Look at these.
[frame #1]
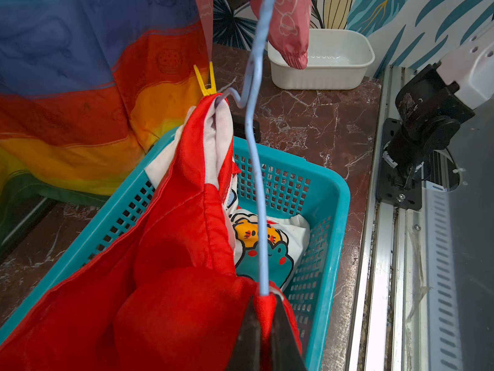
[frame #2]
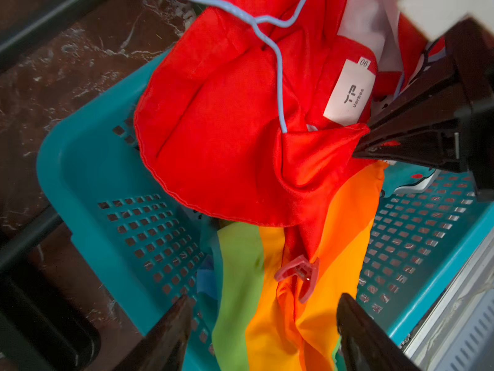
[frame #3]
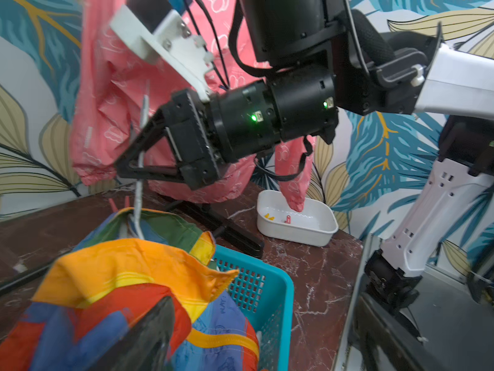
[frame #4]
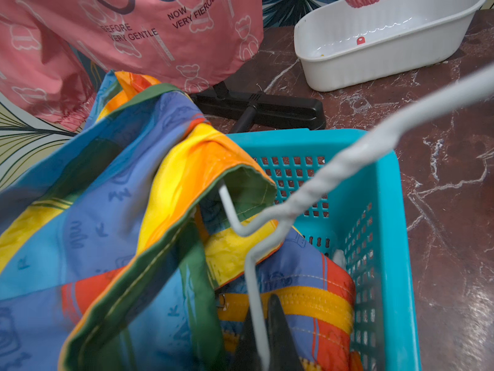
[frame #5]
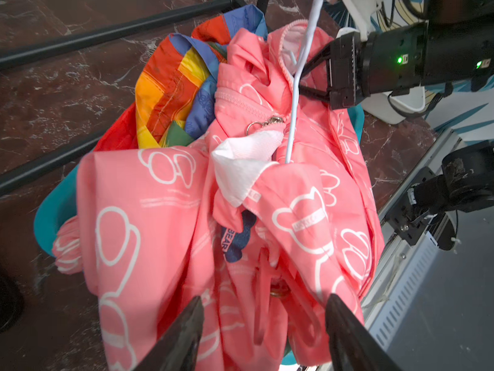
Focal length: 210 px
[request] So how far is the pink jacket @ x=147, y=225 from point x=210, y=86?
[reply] 7.1 in
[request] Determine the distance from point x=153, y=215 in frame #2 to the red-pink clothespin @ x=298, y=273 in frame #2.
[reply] The distance is about 5.7 in.
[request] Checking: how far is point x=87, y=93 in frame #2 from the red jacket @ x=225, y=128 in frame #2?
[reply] Just about 8.1 in.
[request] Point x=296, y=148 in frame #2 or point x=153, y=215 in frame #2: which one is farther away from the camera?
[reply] Point x=153, y=215 in frame #2 is the farther one.
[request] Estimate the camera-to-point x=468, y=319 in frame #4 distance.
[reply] Approximately 5.9 in.
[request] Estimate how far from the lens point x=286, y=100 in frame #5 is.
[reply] Maybe 8.1 in.
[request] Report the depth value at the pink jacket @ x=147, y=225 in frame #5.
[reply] 4.6 in or so.
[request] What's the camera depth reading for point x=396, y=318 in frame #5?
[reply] Roughly 12.5 in.
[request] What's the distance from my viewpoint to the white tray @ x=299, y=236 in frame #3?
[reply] Estimated at 22.9 in.
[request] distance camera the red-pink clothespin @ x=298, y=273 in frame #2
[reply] It's 5.9 in away.
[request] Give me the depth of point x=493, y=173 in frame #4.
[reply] About 7.5 in.
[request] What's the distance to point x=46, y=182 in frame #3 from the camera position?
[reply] Estimated at 22.7 in.
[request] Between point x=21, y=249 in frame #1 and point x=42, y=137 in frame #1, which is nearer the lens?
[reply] The closer one is point x=42, y=137 in frame #1.
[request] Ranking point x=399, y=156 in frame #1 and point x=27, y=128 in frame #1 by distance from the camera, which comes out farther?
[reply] Point x=399, y=156 in frame #1, I'd say.
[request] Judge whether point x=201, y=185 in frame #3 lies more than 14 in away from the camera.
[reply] nope
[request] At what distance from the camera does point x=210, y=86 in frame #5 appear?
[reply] The camera is 9.6 in from point x=210, y=86 in frame #5.
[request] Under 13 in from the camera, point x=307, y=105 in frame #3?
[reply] yep
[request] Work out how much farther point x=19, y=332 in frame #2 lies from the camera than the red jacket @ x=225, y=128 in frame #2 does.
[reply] It's 1.2 in deeper.
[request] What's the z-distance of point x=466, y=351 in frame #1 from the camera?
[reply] Roughly 9.3 in from the viewpoint.
